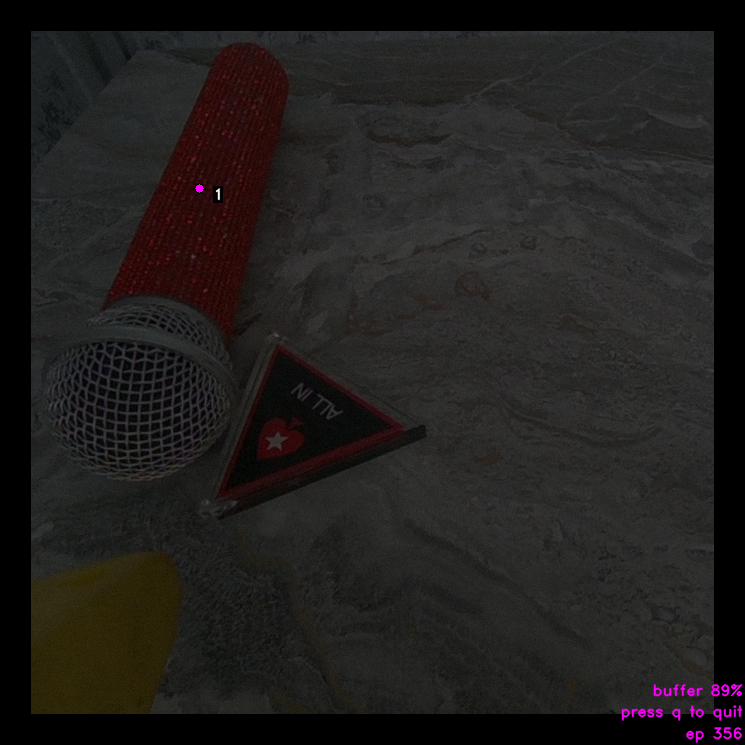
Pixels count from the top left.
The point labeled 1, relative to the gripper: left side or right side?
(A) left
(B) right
(A) left

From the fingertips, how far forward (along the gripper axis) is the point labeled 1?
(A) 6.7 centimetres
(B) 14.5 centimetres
(B) 14.5 centimetres

